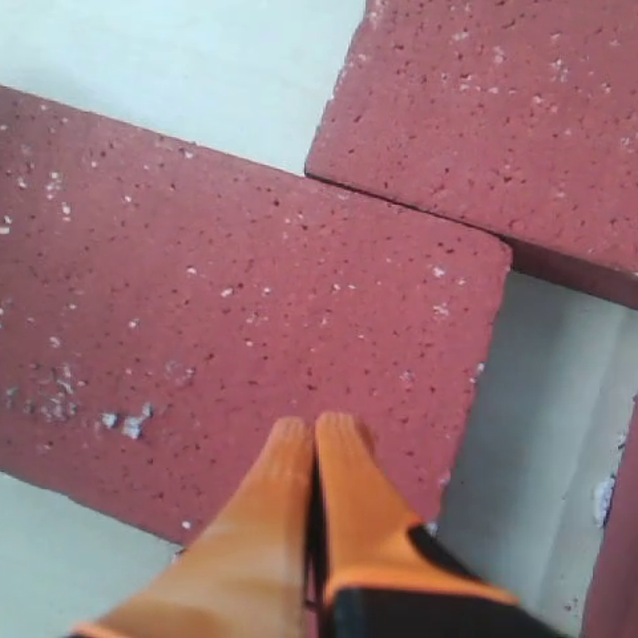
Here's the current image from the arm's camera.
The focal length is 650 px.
How big is the sideways gap from the hand to the brick @ [557, 125], and which way?
Answer: 7.3 cm right
How far should I advance the hand so its fingertips are level with the brick @ [557, 125]?
Answer: 10.1 cm
